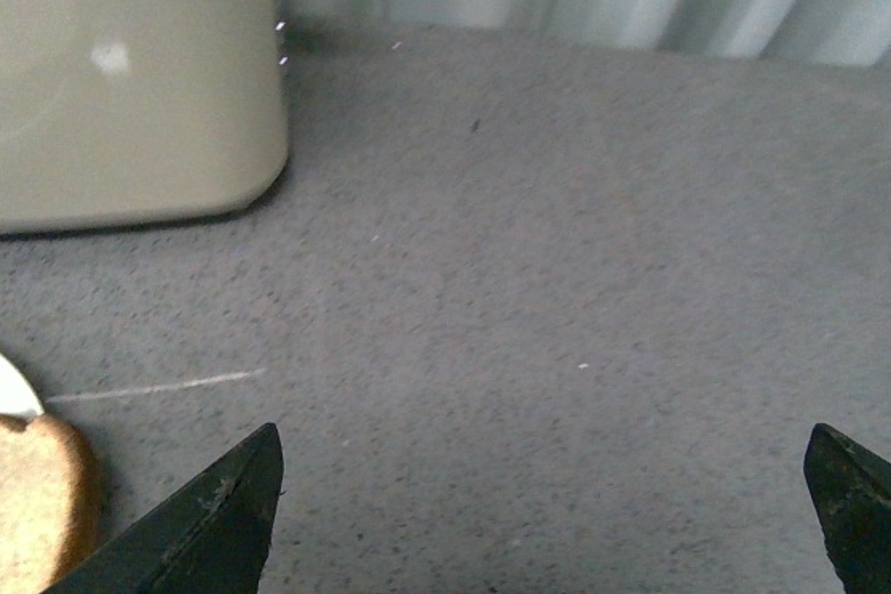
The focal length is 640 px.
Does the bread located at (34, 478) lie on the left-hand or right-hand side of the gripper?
left
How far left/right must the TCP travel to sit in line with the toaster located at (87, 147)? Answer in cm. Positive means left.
+17.5
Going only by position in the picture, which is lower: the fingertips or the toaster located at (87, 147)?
the fingertips
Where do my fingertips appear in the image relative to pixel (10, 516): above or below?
above
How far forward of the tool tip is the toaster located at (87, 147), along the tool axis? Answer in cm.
18.6
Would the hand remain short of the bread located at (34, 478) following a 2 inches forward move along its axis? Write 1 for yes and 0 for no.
1
